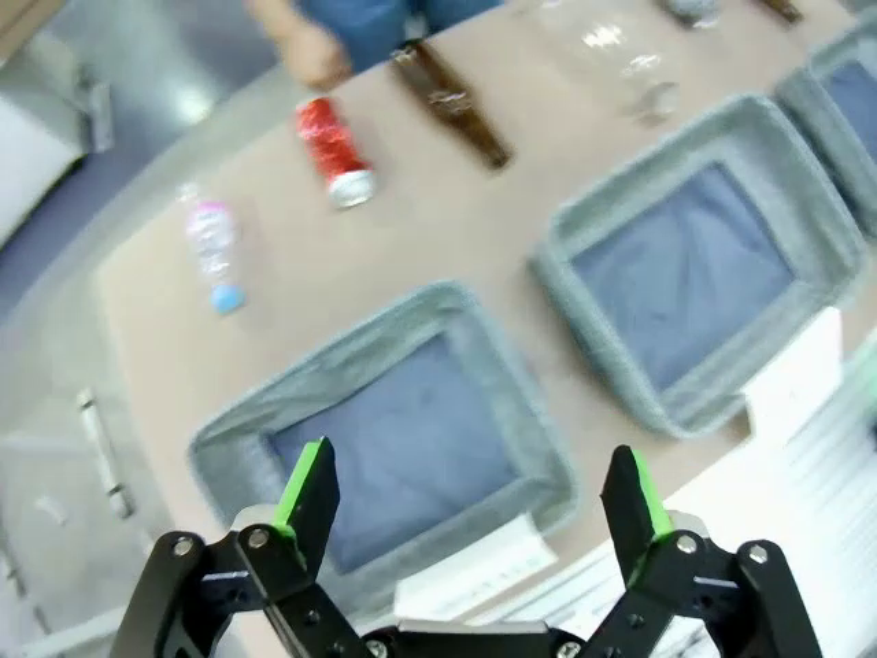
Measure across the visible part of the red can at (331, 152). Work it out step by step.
Real size ≈ 4.8 cm
Edge pixels: (313, 162), (354, 142)
Apparent size = √((354 − 313)² + (162 − 142)²) = 46 px
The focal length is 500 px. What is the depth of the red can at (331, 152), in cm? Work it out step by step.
Distance from the camera = focal length × real size / apparent size = 500 × 4.8 / 46 = 52.2 cm
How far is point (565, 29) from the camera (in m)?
0.53
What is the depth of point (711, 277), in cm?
45.1
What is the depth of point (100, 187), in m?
1.73
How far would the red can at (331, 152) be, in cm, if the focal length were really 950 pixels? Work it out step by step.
Distance from the camera = focal length × real size / apparent size = 950 × 4.8 / 46 = 99.1 cm
